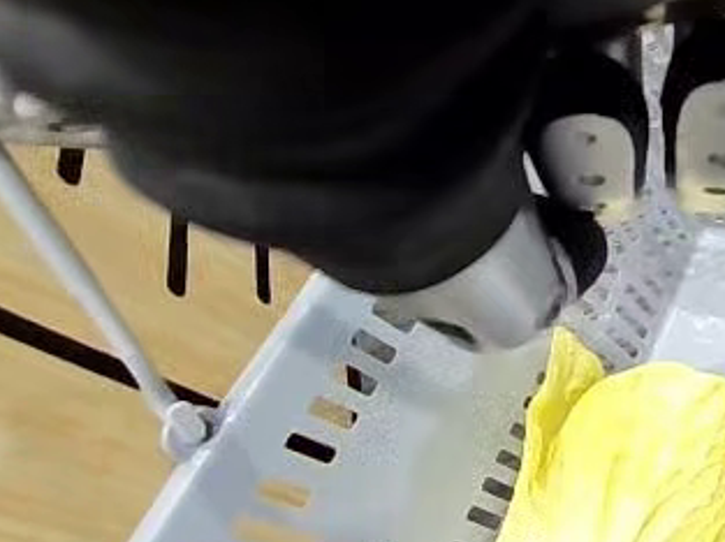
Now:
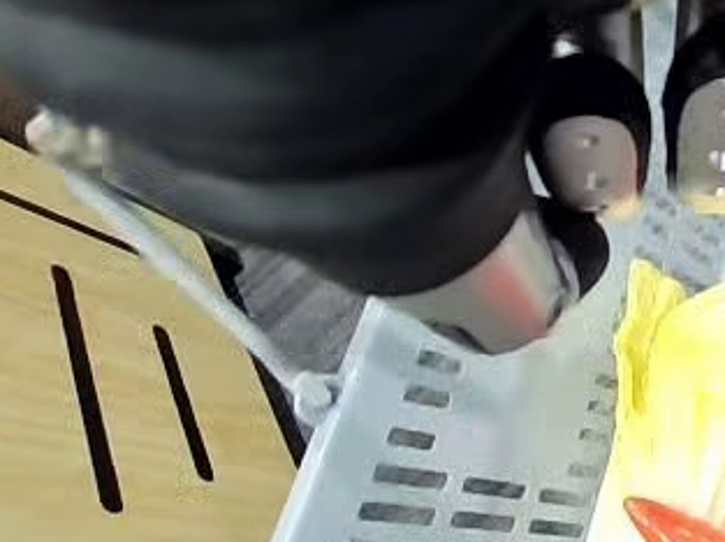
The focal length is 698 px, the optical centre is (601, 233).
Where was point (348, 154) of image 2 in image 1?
on the gripper
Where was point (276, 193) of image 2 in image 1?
on the gripper
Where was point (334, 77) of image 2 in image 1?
on the gripper
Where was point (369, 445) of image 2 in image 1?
hidden
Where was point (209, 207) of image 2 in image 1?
on the gripper
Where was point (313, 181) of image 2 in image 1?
on the gripper
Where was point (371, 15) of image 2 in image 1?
on the gripper
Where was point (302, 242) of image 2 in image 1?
on the gripper
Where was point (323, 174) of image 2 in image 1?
on the gripper
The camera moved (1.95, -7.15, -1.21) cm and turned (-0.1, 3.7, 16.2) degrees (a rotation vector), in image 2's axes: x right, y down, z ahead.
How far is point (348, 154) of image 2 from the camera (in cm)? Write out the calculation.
In image 1: it moves with the camera, so can't triangulate
Depth by eye: about 6.5 cm
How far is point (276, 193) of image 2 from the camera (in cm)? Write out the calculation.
In image 1: it moves with the camera, so can't triangulate
Depth by eye: about 6.8 cm
